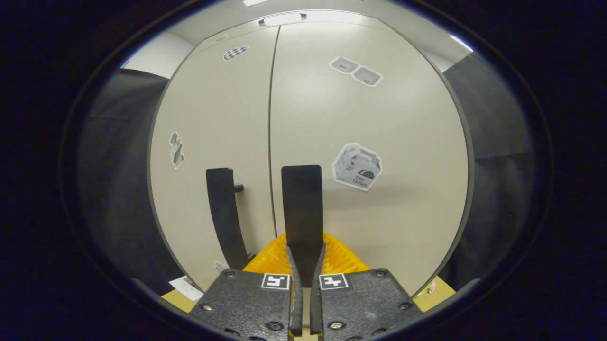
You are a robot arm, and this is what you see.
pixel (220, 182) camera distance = 0.11 m.
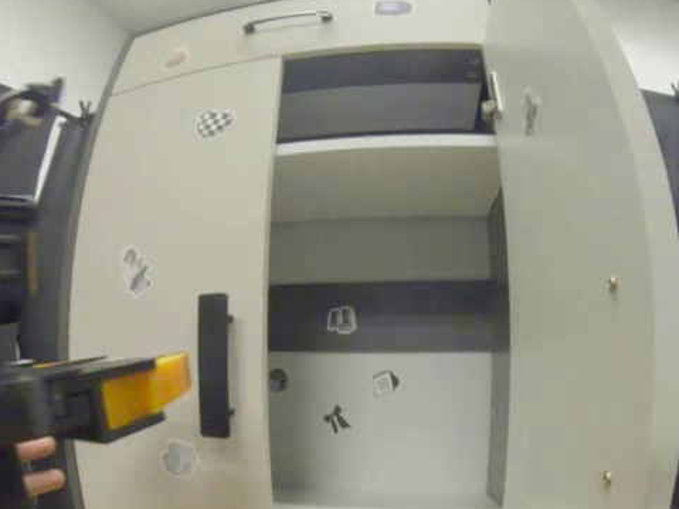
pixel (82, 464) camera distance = 0.42 m.
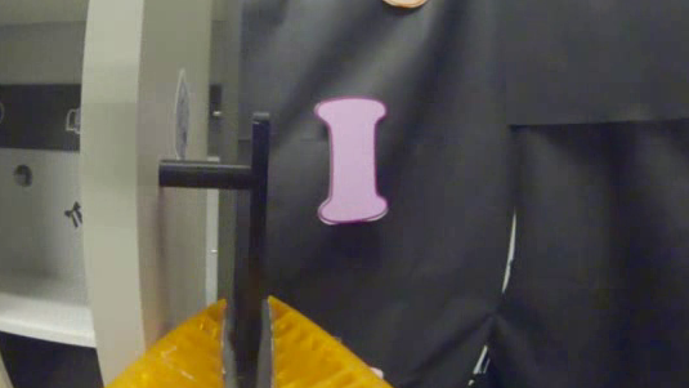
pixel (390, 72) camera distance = 0.91 m.
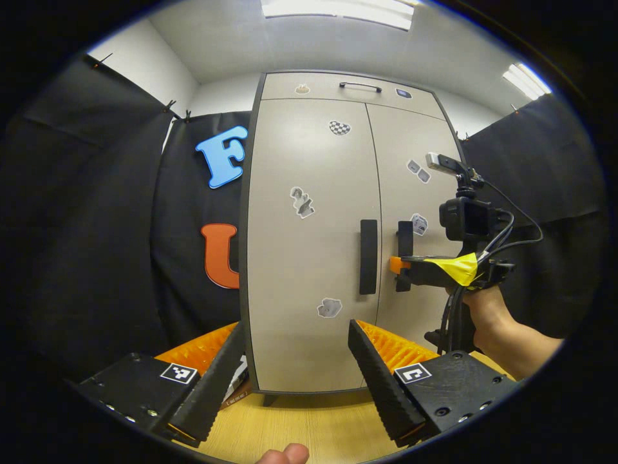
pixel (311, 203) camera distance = 0.36 m.
